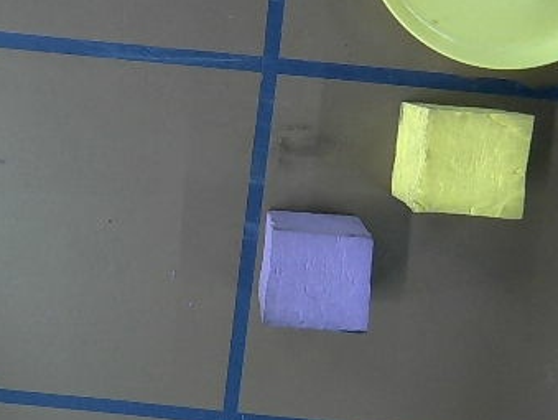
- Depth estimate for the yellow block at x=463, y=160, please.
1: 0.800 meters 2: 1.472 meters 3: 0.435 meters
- 3
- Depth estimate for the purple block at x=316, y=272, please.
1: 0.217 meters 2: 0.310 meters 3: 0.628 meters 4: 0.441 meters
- 4
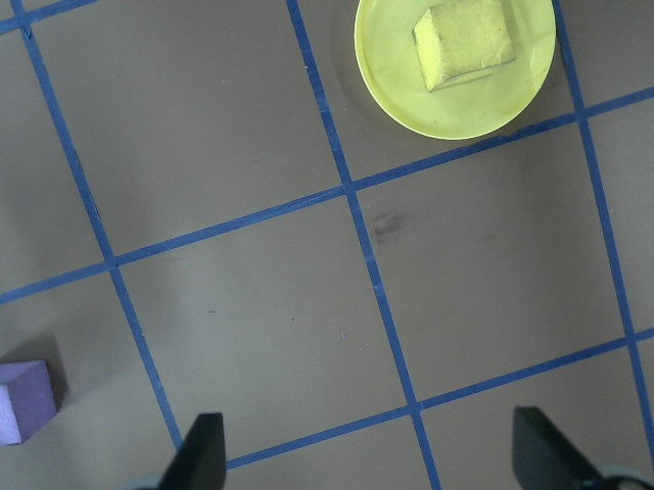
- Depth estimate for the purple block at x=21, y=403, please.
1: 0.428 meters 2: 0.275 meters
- 1
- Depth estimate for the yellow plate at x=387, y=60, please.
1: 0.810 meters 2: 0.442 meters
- 2
